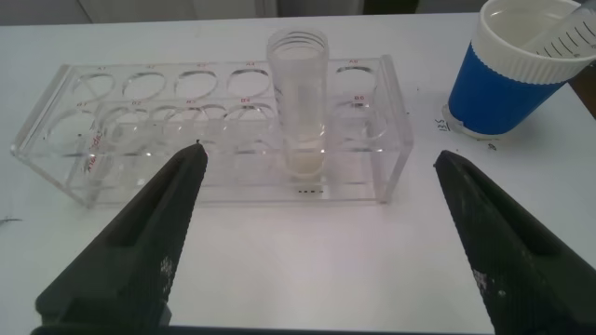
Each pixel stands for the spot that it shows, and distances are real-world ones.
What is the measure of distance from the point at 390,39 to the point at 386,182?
19.1cm

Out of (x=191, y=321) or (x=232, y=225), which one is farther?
(x=232, y=225)

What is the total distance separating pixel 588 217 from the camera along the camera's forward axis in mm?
220

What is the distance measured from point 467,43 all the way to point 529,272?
0.332 m

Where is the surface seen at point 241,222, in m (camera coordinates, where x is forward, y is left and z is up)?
(0.223, 0.040, -0.038)

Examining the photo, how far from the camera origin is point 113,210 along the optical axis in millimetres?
231

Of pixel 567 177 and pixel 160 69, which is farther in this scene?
pixel 567 177

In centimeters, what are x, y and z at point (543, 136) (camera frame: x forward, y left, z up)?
(26.0, -21.5, 3.0)

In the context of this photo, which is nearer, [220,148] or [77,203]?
[220,148]

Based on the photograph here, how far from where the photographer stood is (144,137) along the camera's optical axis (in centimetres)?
19.1

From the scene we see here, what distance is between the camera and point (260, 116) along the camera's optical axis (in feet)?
0.665

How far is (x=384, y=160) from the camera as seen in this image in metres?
0.234

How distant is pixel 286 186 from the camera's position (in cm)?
23.6

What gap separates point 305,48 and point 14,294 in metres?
0.245

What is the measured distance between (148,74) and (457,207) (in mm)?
212

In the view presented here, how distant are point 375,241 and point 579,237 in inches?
5.72

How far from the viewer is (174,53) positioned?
32.7cm

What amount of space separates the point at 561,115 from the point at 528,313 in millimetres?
285

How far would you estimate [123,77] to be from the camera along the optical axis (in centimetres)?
21.2

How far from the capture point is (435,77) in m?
0.300

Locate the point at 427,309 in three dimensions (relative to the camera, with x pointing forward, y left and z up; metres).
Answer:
(0.190, -0.084, -0.088)

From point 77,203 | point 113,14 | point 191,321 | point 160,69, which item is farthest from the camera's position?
point 113,14

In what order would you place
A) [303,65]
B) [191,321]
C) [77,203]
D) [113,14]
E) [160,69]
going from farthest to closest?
[113,14]
[77,203]
[160,69]
[191,321]
[303,65]
